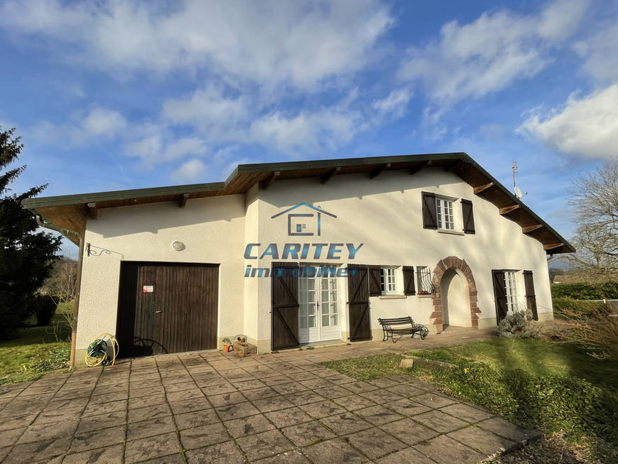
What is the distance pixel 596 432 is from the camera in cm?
307

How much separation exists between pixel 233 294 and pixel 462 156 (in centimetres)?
858

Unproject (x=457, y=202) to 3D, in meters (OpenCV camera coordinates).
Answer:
(5.36, -1.03, 11.44)

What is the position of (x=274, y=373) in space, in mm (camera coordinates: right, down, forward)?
(-596, 2432, 5195)

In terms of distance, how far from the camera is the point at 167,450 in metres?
2.65

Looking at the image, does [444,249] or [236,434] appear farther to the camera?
[444,249]

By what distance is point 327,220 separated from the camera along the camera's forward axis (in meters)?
8.28

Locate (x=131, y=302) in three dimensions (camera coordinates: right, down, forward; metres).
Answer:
(-3.84, 1.53, 6.59)

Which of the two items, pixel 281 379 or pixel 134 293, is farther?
pixel 134 293

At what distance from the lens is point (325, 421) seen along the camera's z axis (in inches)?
129

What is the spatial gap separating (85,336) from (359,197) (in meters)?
7.27

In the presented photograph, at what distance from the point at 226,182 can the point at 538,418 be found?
6.57 meters

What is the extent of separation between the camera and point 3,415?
3.51m

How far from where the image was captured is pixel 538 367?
545 centimetres

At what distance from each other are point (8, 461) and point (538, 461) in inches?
178

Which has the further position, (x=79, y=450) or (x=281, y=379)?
(x=281, y=379)

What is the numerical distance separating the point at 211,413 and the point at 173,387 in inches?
52.6

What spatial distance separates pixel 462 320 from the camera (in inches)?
424

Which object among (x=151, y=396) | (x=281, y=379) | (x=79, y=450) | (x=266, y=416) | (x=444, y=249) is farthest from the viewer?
(x=444, y=249)

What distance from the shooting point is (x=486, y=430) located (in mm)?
3074

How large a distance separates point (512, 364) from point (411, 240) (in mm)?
4705

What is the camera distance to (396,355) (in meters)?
6.29

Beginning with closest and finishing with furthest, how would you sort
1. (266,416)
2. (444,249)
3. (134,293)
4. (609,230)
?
(266,416), (134,293), (444,249), (609,230)
